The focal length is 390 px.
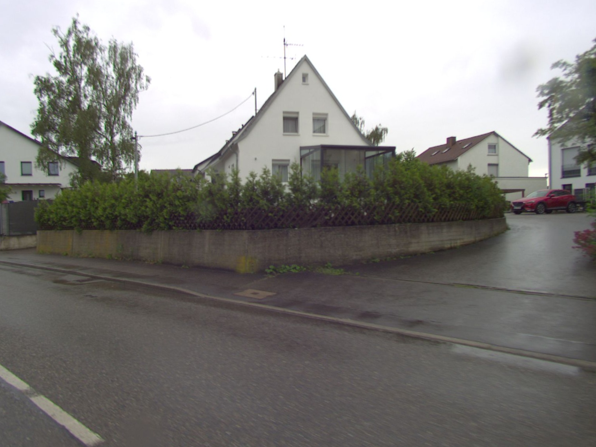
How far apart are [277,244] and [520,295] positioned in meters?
5.16

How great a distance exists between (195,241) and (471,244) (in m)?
8.76

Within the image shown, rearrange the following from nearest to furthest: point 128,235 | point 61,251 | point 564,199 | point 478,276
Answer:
point 478,276 < point 128,235 < point 61,251 < point 564,199

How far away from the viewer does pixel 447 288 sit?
7837 mm

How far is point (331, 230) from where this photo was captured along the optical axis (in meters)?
10.3

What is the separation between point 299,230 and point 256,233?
1.16 m

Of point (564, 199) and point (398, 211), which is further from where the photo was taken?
point (564, 199)

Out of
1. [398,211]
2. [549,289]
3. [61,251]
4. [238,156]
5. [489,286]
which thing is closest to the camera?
[549,289]

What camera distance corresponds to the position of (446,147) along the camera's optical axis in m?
53.3

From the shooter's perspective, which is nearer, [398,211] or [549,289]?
[549,289]

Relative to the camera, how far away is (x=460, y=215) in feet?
42.9

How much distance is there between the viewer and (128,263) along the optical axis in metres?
12.8

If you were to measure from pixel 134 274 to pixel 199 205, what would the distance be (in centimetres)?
260

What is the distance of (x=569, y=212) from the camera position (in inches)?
1035

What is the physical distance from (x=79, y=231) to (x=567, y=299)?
15.5 metres

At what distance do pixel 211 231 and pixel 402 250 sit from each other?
17.5 ft

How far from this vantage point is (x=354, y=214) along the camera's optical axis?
10704mm

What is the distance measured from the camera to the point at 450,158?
159 feet

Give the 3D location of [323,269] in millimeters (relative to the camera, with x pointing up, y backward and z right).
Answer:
(-1151, -10077, 634)

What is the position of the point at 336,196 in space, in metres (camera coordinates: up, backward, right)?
(0.71, -10.56, 1.01)

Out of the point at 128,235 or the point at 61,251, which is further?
the point at 61,251

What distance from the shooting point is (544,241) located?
1346cm

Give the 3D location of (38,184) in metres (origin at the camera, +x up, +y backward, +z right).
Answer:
(3.66, -35.94, -25.07)
